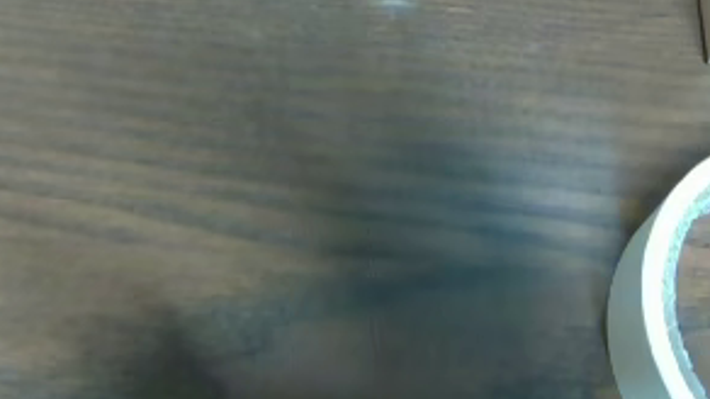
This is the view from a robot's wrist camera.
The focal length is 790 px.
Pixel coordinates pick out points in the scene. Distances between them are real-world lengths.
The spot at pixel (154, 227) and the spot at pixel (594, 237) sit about 0.111 m from each other.
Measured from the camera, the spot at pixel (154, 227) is 0.200 m away.
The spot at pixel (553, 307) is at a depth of 0.194 m.
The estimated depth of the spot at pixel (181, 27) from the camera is 0.225 m.
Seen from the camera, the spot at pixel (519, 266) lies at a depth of 0.198 m.
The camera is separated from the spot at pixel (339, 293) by 0.194 m.
